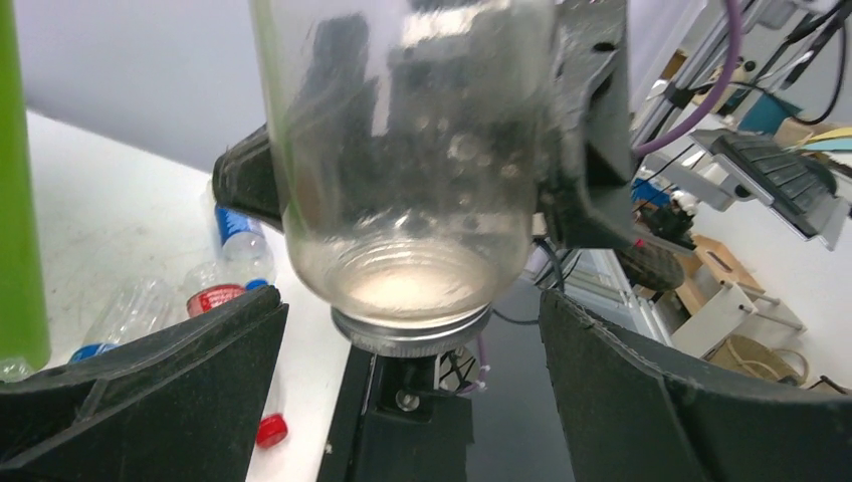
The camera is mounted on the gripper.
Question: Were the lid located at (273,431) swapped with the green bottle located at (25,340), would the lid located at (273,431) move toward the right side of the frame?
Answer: No

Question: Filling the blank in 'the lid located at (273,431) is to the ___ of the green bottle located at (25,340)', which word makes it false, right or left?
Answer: Left

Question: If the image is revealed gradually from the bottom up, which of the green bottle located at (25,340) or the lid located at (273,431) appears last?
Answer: The green bottle

